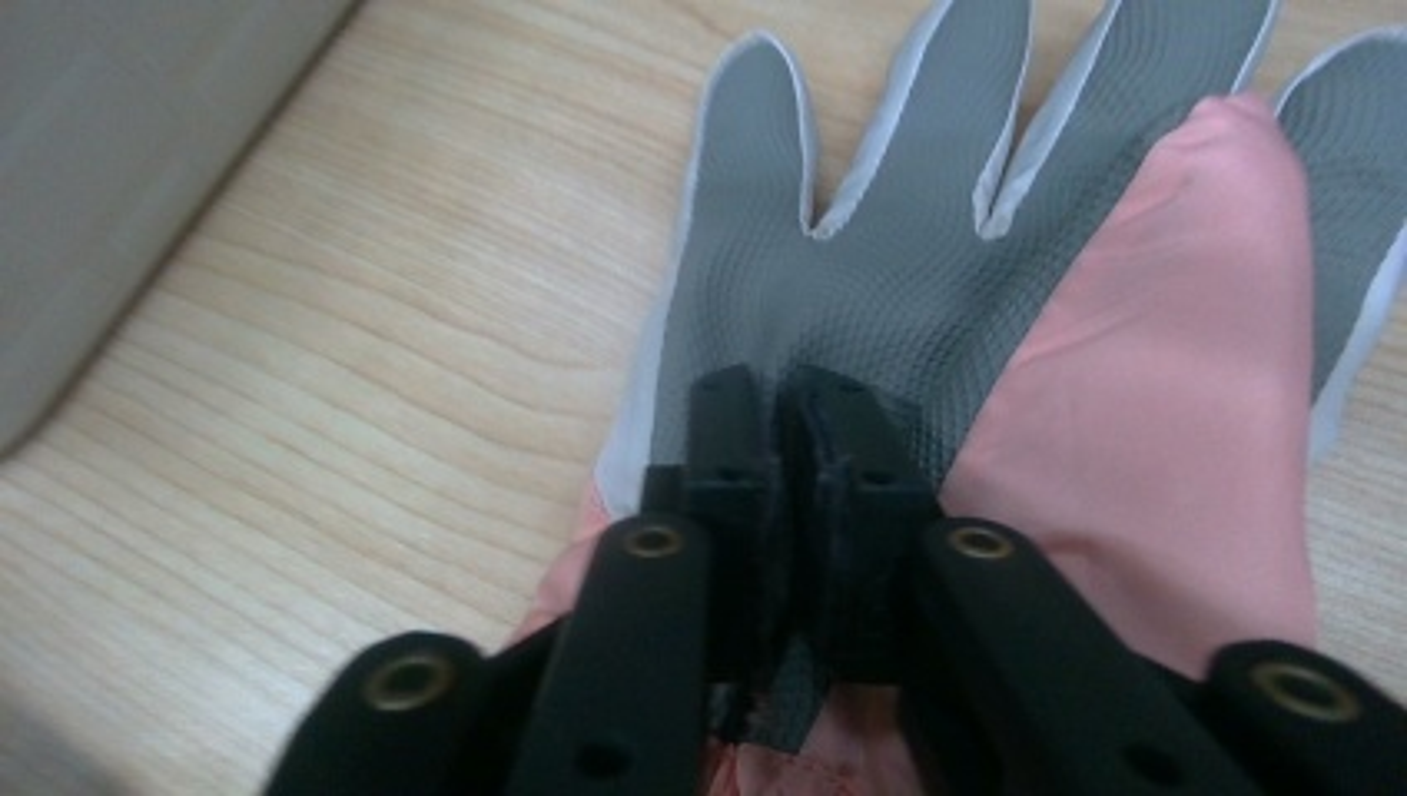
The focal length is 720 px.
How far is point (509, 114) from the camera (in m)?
0.172
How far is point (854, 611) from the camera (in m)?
0.079
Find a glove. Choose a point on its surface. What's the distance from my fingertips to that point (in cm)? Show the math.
Where the fingertips would meet: pixel (759, 439), depth: about 11.2 cm
Glove: pixel (1056, 293), depth: about 11.2 cm
Ahead = object depth - fingertip depth = 11.2 - 11.2 = 0.0 cm
Right of the fingertips: about 4.6 cm
Down from the fingertips: about -2.3 cm
Distance = sqrt(ahead^2 + right^2 + down^2) = sqrt(0.0^2 + 4.6^2 + (-2.3)^2) = 5.1 cm
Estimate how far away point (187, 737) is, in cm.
13.0
